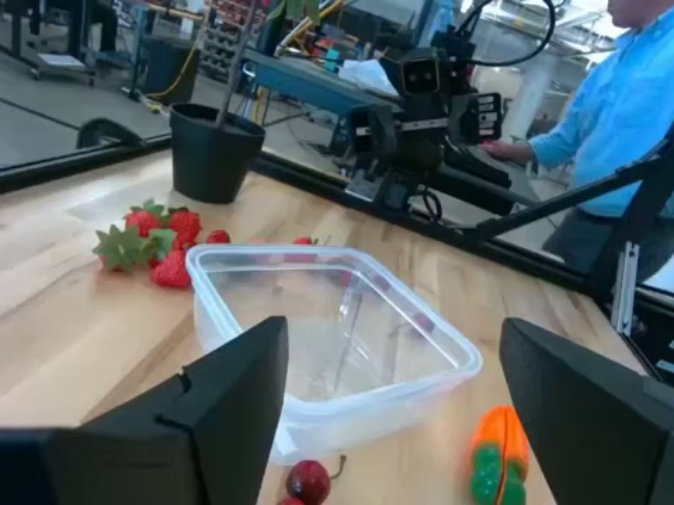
**Question:** Tell me the distance between the surface at (551, 380) and the surface at (573, 472).
A) 1.5 centimetres B) 2.9 centimetres
**Answer:** A) 1.5 centimetres

**Question:** Depth check: which is nearer the camera, the surface at (202, 125) or the surface at (573, 472)?
A) the surface at (573, 472) B) the surface at (202, 125)
**Answer:** A) the surface at (573, 472)

**Question:** Depth-wise, the surface at (369, 446) or the surface at (247, 271): which comes first?
A) the surface at (247, 271) B) the surface at (369, 446)
**Answer:** B) the surface at (369, 446)

